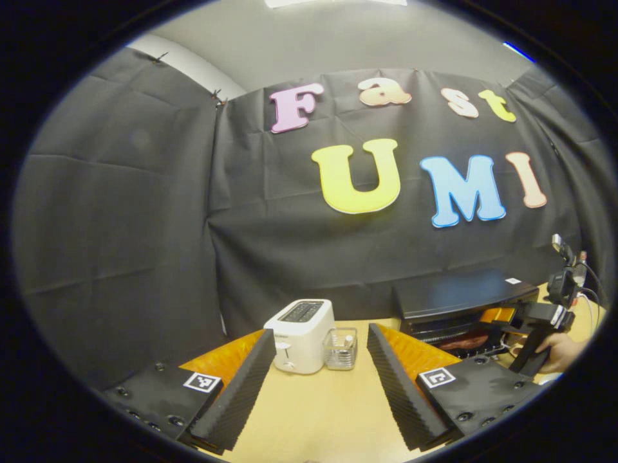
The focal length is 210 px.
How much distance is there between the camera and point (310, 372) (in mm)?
422

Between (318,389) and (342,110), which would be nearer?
(318,389)

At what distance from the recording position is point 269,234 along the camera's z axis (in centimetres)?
83.7

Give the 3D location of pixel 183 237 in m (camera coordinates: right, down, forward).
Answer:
(-0.494, 0.025, 0.699)

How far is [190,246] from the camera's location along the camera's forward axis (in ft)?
2.371

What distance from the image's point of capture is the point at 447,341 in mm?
324

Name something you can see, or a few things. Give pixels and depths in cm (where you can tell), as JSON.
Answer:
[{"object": "white toaster", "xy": [298, 334], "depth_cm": 40.6}, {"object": "small clear container", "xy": [340, 347]}]

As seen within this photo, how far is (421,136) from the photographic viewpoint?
0.727m

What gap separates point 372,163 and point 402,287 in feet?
1.857

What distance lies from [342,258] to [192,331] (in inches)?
26.73

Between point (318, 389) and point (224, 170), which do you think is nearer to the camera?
point (318, 389)

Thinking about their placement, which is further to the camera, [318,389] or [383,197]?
[383,197]

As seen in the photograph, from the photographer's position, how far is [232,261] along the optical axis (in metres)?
0.844

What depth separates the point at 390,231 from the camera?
735 millimetres

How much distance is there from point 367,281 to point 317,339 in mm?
379

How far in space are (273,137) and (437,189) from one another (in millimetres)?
806

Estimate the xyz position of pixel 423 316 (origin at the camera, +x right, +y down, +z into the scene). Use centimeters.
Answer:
(22.6, 19.0, 32.7)

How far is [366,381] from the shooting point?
1.188ft
